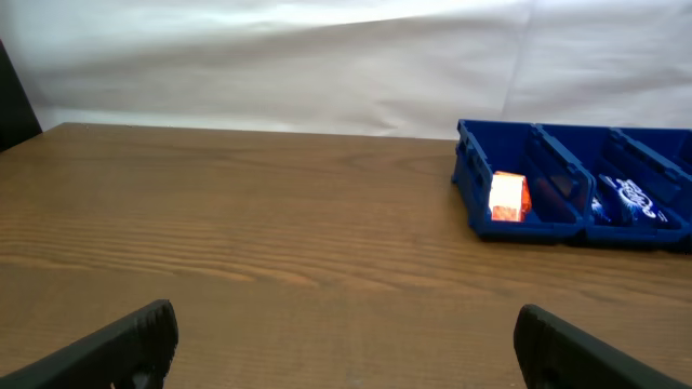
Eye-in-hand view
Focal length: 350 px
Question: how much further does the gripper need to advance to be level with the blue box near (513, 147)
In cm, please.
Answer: 39.0 cm.

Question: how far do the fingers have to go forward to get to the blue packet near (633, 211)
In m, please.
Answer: 0.260 m.

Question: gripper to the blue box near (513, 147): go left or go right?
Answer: Right.

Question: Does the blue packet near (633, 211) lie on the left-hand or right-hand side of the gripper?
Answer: Right.

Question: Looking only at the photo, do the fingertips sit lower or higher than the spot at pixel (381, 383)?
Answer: Higher.

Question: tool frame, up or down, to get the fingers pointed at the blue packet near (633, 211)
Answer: Down.

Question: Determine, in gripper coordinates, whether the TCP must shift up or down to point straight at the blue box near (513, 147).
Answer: Down.

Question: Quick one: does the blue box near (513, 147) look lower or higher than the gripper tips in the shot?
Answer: Higher.

